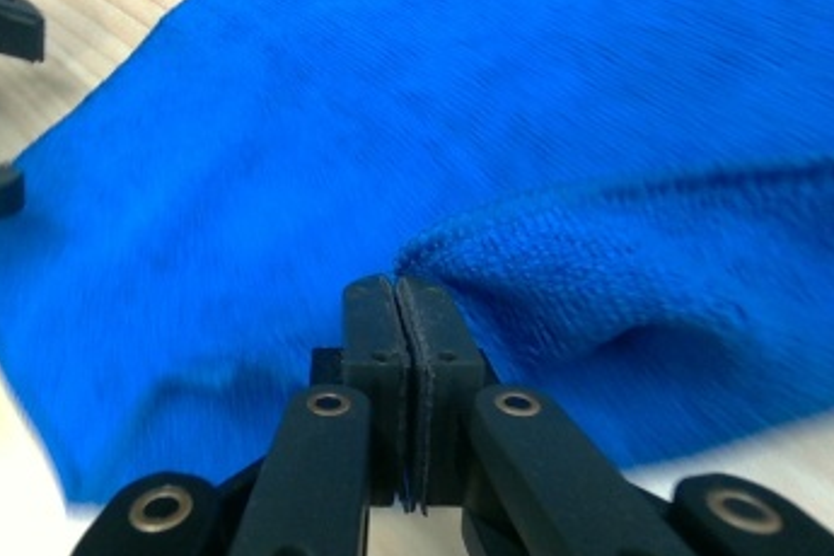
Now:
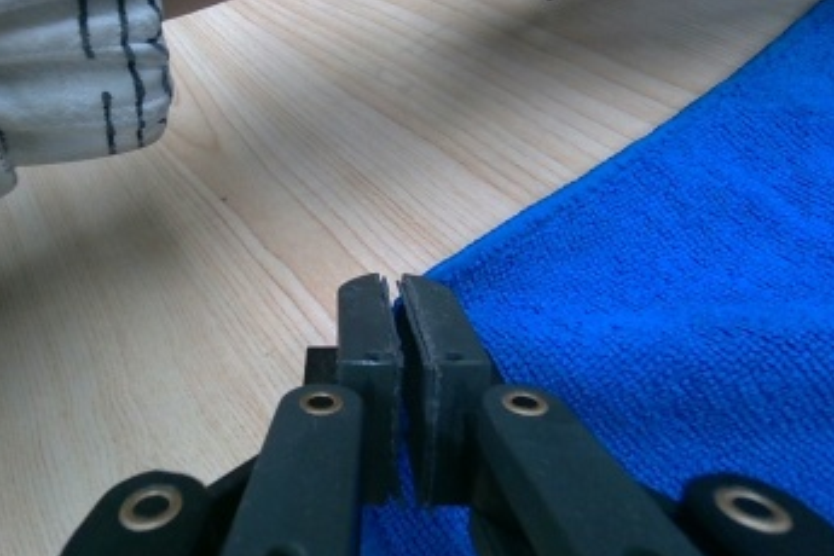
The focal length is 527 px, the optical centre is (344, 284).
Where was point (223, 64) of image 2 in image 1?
out of view
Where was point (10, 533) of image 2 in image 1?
out of view
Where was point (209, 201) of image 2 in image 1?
out of view
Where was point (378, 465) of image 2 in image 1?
on the gripper
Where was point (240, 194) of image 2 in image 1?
out of view
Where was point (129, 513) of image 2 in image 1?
on the gripper
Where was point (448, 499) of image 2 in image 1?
on the gripper
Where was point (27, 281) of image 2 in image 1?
out of view
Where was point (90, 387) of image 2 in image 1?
out of view
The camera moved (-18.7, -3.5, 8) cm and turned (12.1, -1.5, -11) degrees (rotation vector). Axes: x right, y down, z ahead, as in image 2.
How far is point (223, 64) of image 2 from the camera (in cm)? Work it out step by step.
Match in image 1: out of view, so can't triangulate
Estimated depth ~ 23.5 cm
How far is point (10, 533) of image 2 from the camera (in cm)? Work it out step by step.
Match in image 1: out of view, so can't triangulate
Estimated depth ~ 13.2 cm
